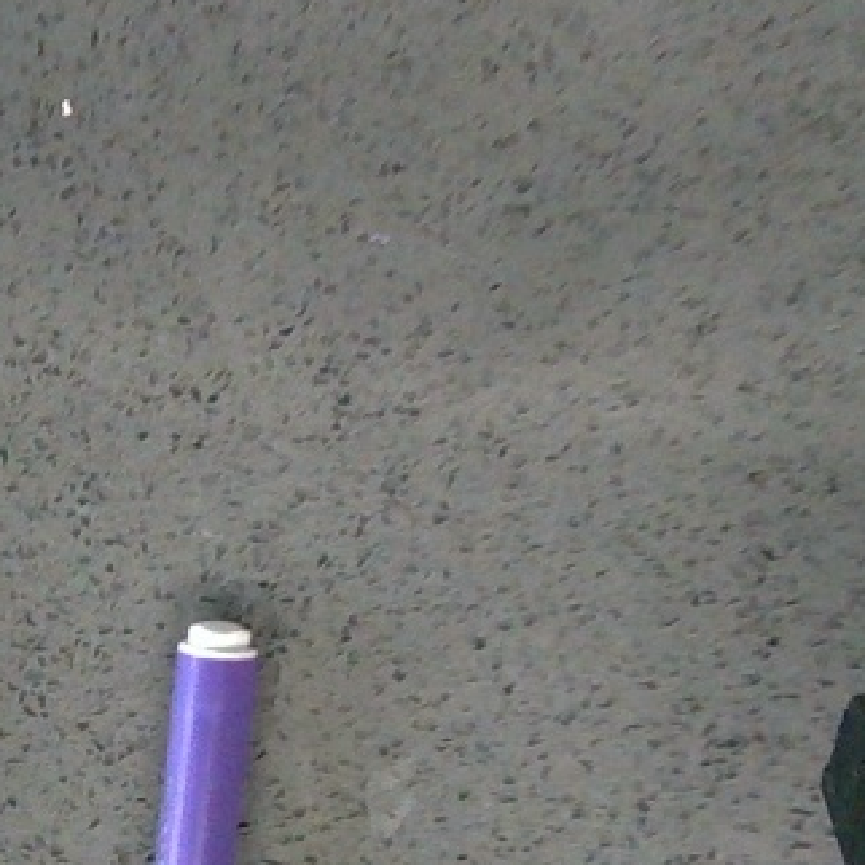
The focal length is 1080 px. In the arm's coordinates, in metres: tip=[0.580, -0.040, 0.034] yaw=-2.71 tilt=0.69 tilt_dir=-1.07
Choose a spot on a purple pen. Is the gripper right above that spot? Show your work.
Purple pen: at (216, 659)
Where the gripper would land: (362, 716)
Gap right in the picture ≈ -0.028 m
Gap up in the picture ≈ 0.009 m
Picture right, in the arm's axes = (cos(yaw), sin(yaw)) = (cos(-2.71), sin(-2.71)) = (-0.908, -0.418)
Picture up, in the arm's axes = (-sin(yaw), cos(yaw)) = (0.418, -0.908)
Move = gap right × picture right + gap up × picture up = -0.028 × (-0.908, -0.418) + 0.009 × (0.418, -0.908) = (0.029, 0.004) m
Target = tip + move = (0.580, -0.040) + (0.029, 0.004) = (0.609, -0.036) m
Distance to move = √(0.029² + 0.004²) = 0.029 m
Lined up (within 0.02 m)? 0.029 ≥ 0.02, so no
